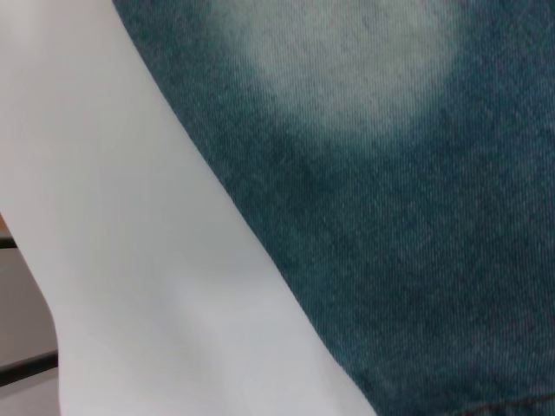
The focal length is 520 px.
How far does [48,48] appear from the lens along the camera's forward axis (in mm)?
251

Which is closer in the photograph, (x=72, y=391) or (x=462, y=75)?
(x=462, y=75)

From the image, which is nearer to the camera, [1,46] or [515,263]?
[515,263]

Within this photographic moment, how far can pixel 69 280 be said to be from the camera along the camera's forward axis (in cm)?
24.6

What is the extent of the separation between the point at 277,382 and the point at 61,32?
18.7cm

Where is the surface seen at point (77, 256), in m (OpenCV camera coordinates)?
(-0.095, 0.022, 0.245)

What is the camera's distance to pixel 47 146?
0.822 feet

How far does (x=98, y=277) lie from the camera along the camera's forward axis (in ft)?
0.790

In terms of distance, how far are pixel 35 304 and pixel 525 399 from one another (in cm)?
54.1

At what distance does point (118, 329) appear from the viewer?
237 mm

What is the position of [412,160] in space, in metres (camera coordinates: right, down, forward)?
(0.049, -0.019, 0.202)

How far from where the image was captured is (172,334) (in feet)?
0.751

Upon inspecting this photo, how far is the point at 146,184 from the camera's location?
0.234m

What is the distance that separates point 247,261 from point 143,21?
0.379ft

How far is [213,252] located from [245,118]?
5.9 centimetres

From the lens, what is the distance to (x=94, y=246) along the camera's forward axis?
0.242 metres
